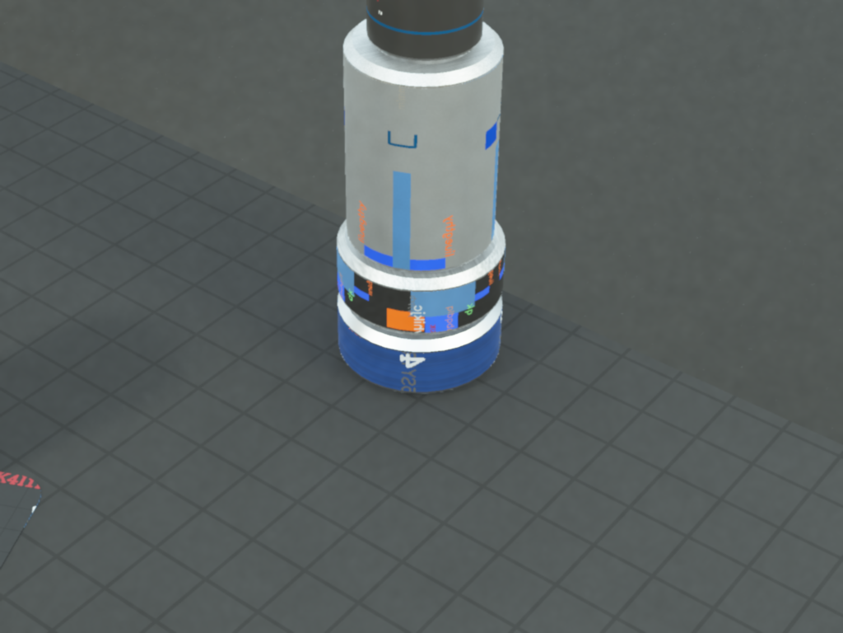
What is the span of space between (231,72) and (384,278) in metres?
2.020

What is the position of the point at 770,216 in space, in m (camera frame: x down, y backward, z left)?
(-0.149, -2.421, -0.521)

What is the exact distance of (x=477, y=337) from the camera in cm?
81.2

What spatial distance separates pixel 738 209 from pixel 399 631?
182.5 centimetres

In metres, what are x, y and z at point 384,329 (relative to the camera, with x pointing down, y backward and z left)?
(0.006, -0.810, 0.019)

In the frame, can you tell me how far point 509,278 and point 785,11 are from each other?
3.237 ft

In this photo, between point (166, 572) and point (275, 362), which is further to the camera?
point (275, 362)

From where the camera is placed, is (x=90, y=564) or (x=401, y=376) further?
(x=401, y=376)

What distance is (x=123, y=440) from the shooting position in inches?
31.28

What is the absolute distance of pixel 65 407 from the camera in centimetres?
81.3

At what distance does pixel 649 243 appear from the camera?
236.1cm

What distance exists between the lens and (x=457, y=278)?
788 mm

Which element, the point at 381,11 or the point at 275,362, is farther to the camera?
the point at 275,362

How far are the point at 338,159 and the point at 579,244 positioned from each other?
0.422m

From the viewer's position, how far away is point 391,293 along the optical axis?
0.789 meters

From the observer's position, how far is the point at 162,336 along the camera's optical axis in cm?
85.9

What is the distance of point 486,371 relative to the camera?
0.833 metres
